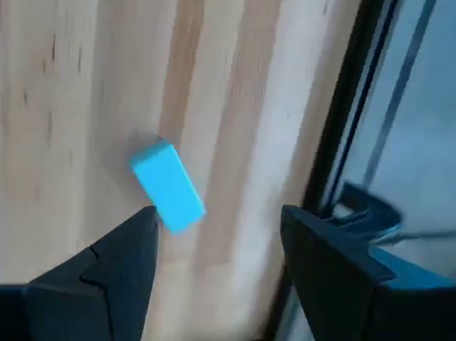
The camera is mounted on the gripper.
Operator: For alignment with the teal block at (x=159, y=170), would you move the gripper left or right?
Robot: Left
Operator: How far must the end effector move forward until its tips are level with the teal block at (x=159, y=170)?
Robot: 9.3 cm
